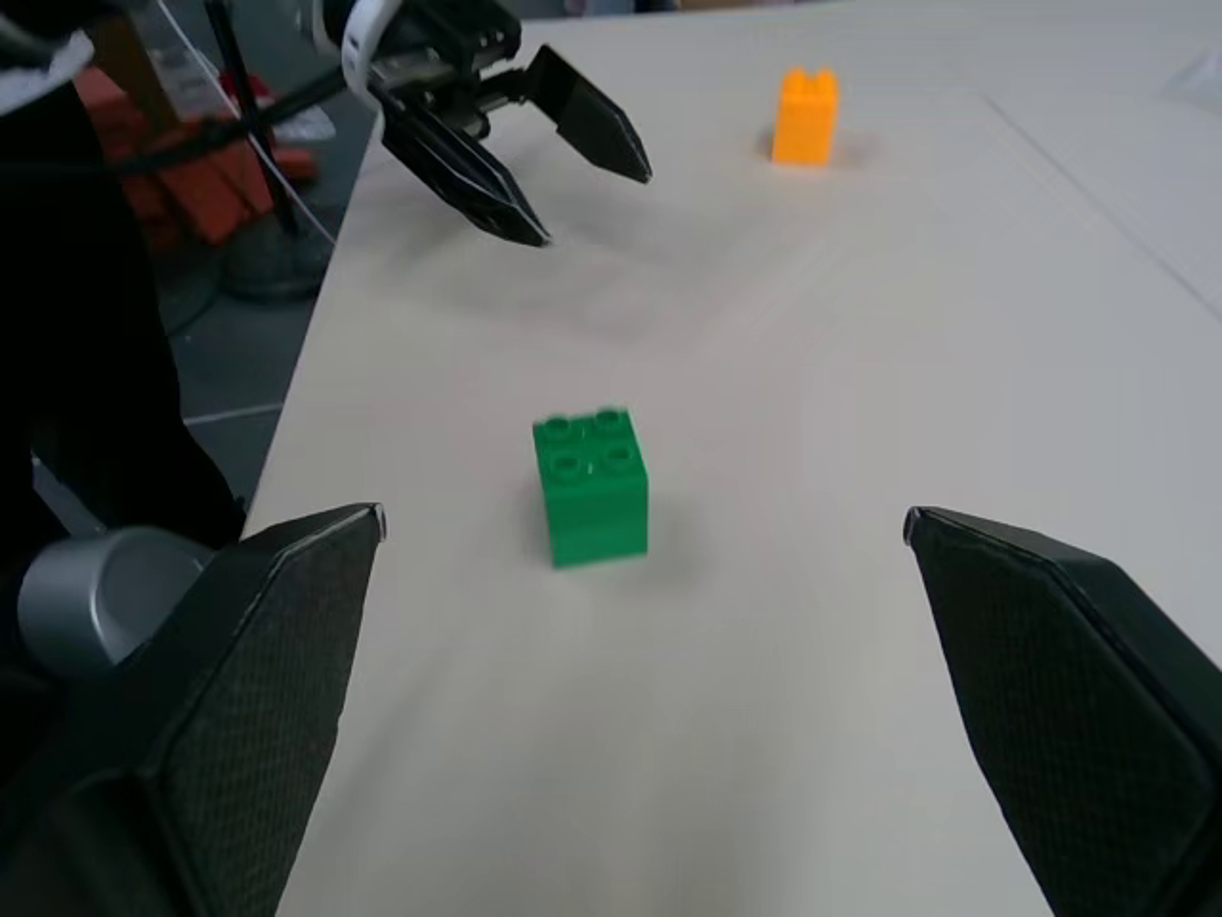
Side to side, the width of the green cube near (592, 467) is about 30 millimeters.
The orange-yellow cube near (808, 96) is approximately 33 millimeters in width.
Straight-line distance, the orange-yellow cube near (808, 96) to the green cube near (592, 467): 300 millimeters.
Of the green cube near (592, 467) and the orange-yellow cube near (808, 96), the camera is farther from the orange-yellow cube.
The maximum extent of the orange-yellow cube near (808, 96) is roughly 46 millimeters.
